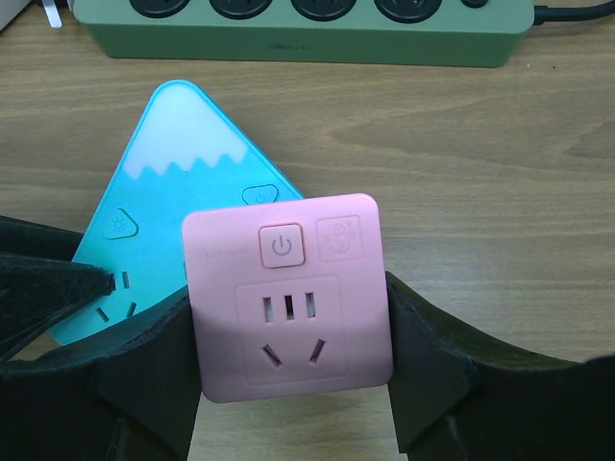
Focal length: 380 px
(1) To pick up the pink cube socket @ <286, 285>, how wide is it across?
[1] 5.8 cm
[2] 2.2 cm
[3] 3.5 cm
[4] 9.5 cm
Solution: 1
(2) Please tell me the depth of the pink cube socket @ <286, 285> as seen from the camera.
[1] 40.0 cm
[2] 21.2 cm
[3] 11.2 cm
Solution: 3
